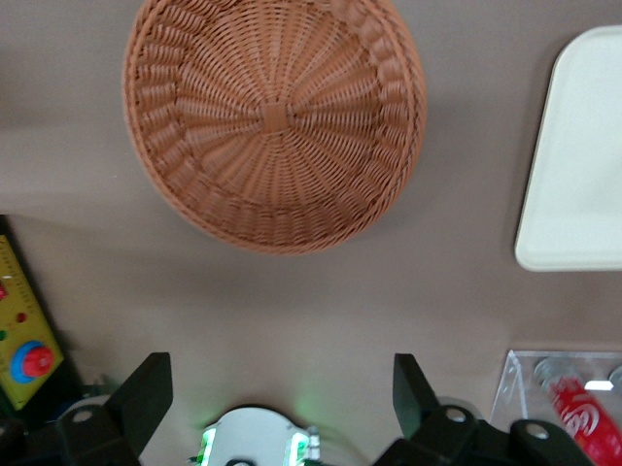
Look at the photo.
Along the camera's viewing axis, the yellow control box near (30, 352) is 529 mm out.
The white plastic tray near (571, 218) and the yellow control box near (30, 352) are 734 mm apart.
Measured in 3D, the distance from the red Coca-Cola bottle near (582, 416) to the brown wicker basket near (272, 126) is 503 mm.
